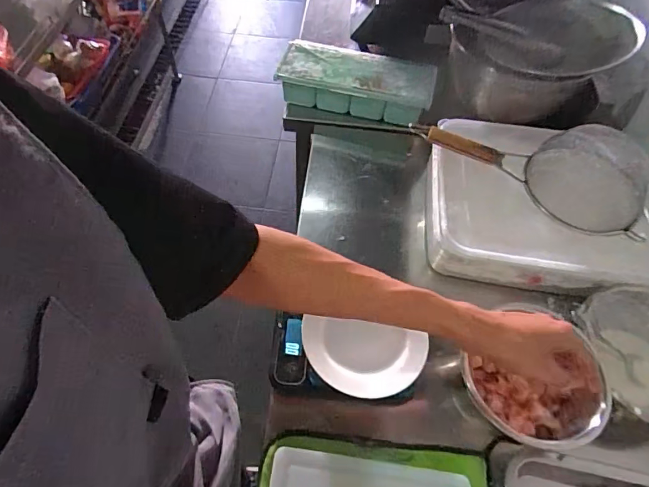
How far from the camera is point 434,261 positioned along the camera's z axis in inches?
27.26

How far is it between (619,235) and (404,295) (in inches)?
17.52

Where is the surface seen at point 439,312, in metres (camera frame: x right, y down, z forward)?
(0.101, 0.060, 0.390)

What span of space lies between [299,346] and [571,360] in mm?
326

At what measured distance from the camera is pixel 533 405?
569mm

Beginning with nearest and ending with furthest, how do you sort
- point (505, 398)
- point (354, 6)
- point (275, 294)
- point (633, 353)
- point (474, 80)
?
point (275, 294) → point (505, 398) → point (633, 353) → point (474, 80) → point (354, 6)

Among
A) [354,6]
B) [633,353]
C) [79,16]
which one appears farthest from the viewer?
[79,16]

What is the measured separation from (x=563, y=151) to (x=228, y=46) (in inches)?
81.74

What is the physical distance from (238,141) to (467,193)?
1.649m

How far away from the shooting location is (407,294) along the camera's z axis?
15.41 inches

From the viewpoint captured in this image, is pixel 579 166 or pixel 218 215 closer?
pixel 218 215

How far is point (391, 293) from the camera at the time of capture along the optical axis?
1.281ft

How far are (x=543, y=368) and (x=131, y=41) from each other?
1.756 m

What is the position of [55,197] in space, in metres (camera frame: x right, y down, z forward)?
(-0.133, -0.023, 0.205)

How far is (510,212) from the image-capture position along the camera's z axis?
2.210 ft

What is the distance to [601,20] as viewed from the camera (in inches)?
30.20

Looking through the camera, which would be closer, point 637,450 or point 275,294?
point 275,294

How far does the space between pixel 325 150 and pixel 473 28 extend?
0.350m

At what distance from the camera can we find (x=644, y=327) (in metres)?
0.639

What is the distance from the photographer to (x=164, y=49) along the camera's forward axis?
2232 millimetres

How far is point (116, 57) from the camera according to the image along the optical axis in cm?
161.9

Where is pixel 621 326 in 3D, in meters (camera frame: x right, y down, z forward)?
(0.426, 0.119, 0.649)

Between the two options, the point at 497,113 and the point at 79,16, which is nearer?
the point at 497,113
